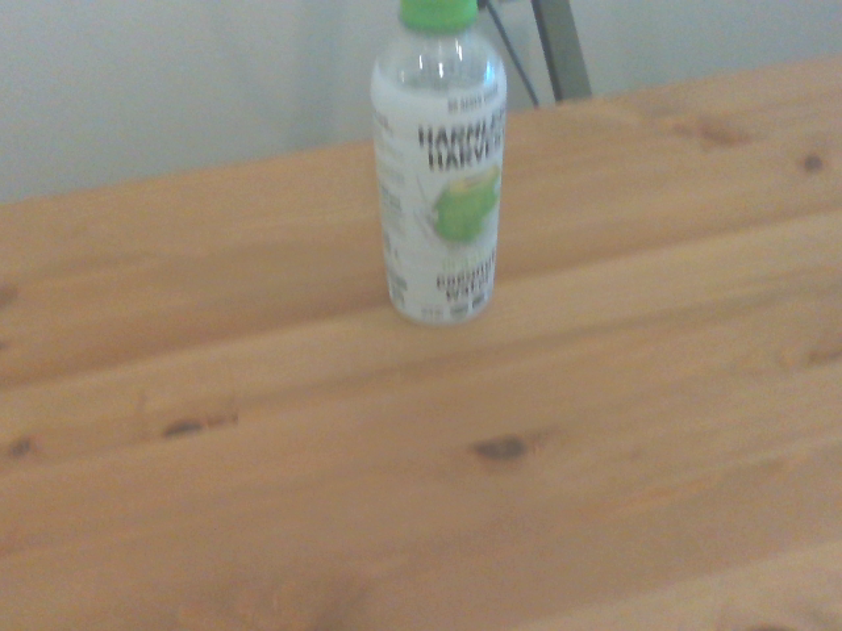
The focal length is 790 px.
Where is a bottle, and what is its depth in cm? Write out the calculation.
Pixel: (438, 172)
Edge pixels: (376, 162), (501, 162)
Size in the image = 501 - 376 = 125 px
Physical size ≈ 5.9 cm
Distance from the camera = focal length × physical size / size in the image = 790 × 5.9 / 125 = 37.3 cm
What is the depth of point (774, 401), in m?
0.39
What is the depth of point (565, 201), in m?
0.50
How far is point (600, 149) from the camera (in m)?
0.53
